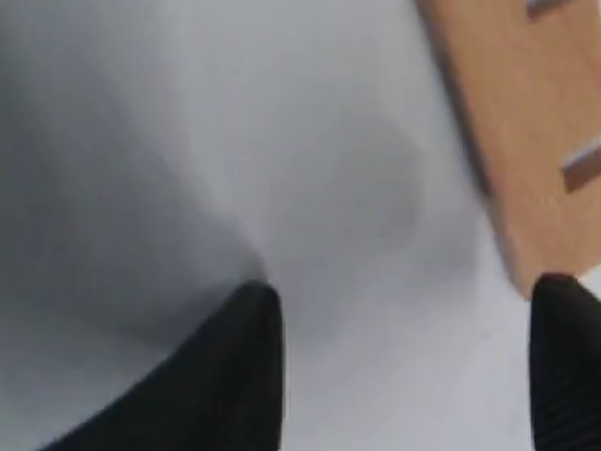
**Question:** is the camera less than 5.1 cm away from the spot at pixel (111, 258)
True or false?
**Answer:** false

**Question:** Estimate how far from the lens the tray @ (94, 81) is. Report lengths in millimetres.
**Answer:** Its depth is about 102 mm.

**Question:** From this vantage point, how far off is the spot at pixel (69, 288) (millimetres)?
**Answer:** 116 mm or so.

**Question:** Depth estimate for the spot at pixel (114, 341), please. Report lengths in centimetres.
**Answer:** 12.3 cm or so.

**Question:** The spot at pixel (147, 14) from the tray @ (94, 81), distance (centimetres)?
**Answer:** approx 1.0 cm

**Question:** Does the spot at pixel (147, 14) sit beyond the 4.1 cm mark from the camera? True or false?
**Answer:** true

